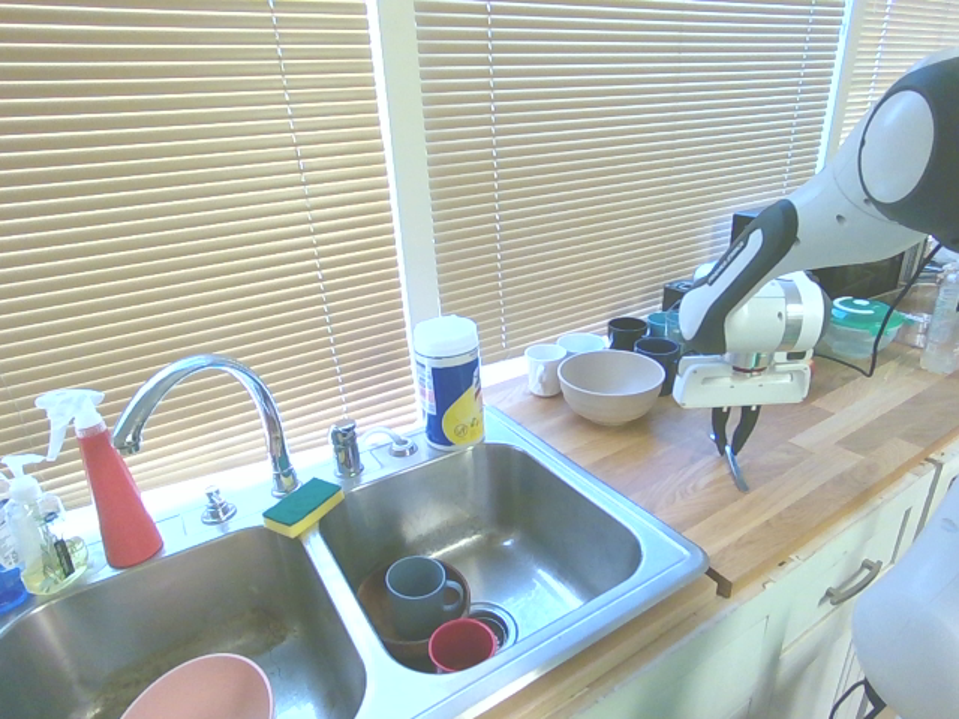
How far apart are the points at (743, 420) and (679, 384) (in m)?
0.132
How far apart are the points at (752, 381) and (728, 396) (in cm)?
4.1
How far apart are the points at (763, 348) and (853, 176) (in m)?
0.276
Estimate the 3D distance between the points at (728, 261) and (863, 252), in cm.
13.7
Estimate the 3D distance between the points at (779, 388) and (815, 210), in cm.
40.5
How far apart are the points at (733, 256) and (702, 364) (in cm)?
25.1
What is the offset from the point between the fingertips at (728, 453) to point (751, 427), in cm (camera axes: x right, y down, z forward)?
2.2, -4.5, -3.2
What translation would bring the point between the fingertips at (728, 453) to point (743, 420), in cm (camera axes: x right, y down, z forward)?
1.0, -5.7, -3.3
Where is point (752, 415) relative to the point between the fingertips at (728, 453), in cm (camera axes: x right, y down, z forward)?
2.0, -6.5, -4.1
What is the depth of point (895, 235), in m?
0.522
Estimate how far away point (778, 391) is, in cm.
89.3
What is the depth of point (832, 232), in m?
0.550
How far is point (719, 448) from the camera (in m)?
0.941
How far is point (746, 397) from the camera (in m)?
0.895
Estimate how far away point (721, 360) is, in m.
0.876
